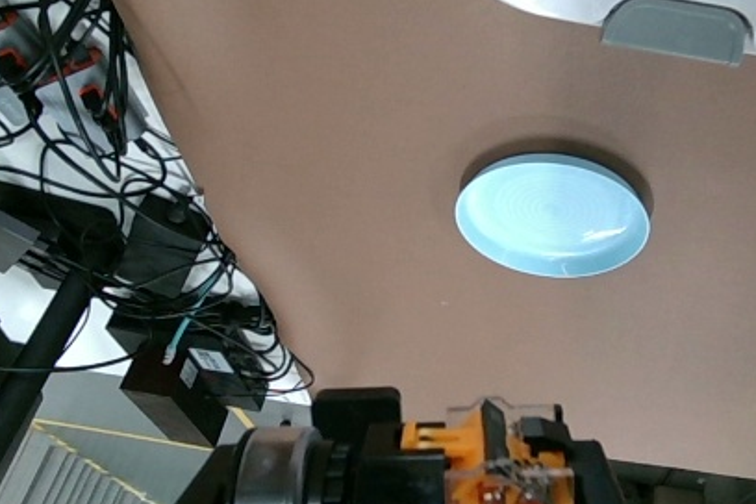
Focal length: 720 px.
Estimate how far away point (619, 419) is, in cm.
108.9
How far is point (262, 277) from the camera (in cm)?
91.9
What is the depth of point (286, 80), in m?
0.622
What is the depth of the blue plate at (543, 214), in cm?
69.0
